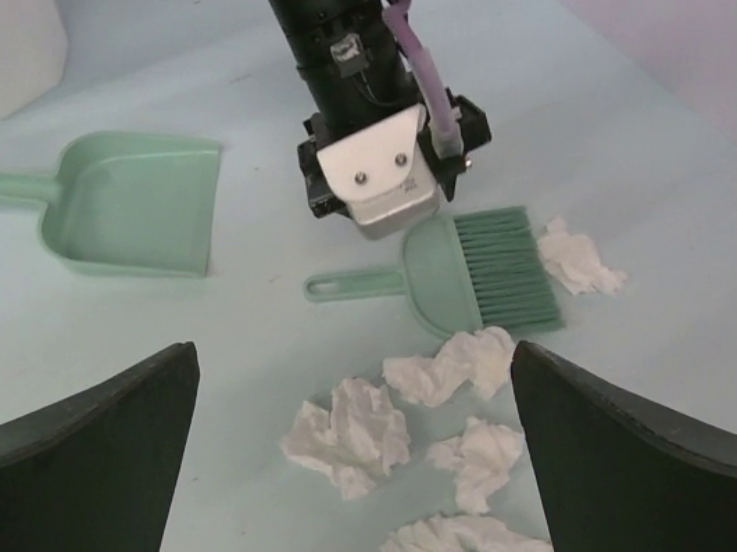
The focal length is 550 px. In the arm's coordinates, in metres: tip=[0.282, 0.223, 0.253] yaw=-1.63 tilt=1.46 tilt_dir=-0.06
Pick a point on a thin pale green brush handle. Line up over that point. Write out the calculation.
Thin pale green brush handle: pixel (385, 282)
Spot straight below the gripper: (337, 518)
Gap right in the image ≈ 0.034 m
Gap up in the image ≈ 0.177 m
Image right, in the arm's axes = (cos(yaw), sin(yaw)) = (cos(-1.63), sin(-1.63)) = (-0.059, -0.998)
Image up, in the arm's axes = (-sin(yaw), cos(yaw)) = (0.998, -0.059)
Move = gap right × image right + gap up × image up = 0.034 × (-0.059, -0.998) + 0.177 × (0.998, -0.059) = (0.175, -0.044) m
New position = tip + move = (0.282, 0.223) + (0.175, -0.044) = (0.457, 0.179) m
Length of the move = √(0.175² + (-0.044)²) = 0.180 m
Lined up before moving (within 0.02 m)? 0.180 ≥ 0.02, so no
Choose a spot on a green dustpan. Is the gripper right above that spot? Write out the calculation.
Green dustpan: pixel (125, 205)
Spot straight below the gripper: (337, 518)
Gap right in the image ≈ -0.188 m
Gap up in the image ≈ 0.247 m
Image right, in the arm's axes = (cos(yaw), sin(yaw)) = (cos(-1.63), sin(-1.63)) = (-0.059, -0.998)
Image up, in the arm's axes = (-sin(yaw), cos(yaw)) = (0.998, -0.059)
Move = gap right × image right + gap up × image up = -0.188 × (-0.059, -0.998) + 0.247 × (0.998, -0.059) = (0.258, 0.173) m
New position = tip + move = (0.282, 0.223) + (0.258, 0.173) = (0.540, 0.396) m
Length of the move = √(0.258² + 0.173²) = 0.311 m
Lined up (within 0.02 m)? 0.311 ≥ 0.02, so no
